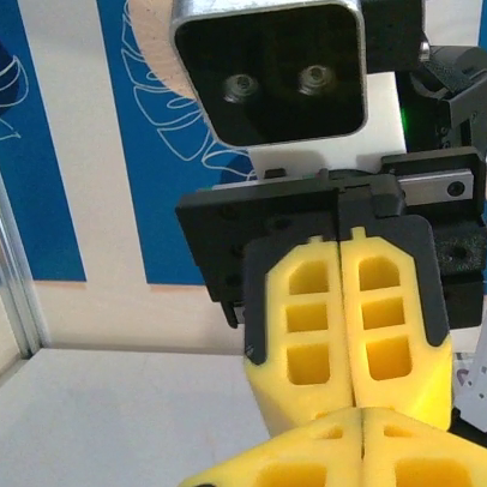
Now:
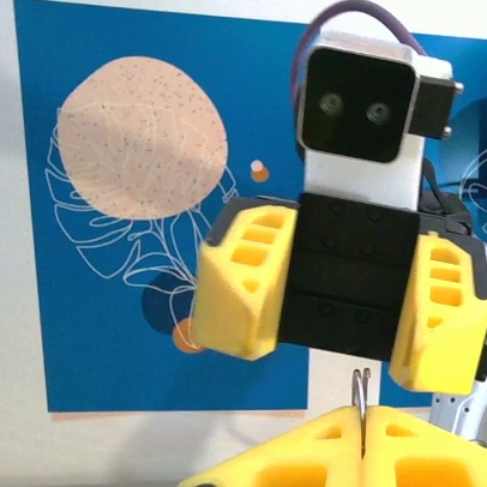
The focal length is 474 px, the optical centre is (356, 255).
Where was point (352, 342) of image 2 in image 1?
moved
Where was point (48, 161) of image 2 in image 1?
[123, 40]
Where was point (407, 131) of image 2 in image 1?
moved
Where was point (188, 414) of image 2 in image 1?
hidden
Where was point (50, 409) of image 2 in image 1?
[148, 281]
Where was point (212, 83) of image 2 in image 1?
out of view
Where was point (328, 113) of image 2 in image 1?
moved
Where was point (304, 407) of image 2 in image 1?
hidden
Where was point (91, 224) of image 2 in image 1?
[169, 106]
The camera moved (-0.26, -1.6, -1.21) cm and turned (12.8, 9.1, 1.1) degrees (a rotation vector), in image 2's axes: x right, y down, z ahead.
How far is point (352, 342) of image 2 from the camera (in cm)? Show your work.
In image 1: it moved, so can't triangulate
Depth ≈ 20.7 cm
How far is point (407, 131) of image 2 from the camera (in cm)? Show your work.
In image 1: it moved, so can't triangulate
Depth ≈ 18.7 cm
